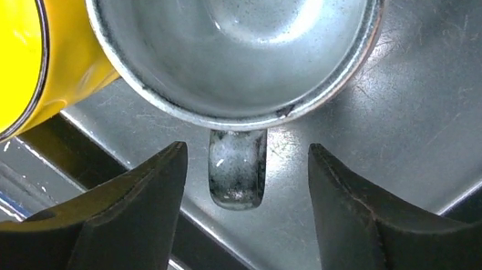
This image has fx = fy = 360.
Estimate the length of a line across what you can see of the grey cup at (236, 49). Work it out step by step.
True span ≈ 7.2 cm
Edges: (104, 49), (371, 49)
Apparent span = 371 - 104 = 267 px
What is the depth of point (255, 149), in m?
0.12
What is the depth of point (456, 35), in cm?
16.9
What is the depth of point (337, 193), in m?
0.09
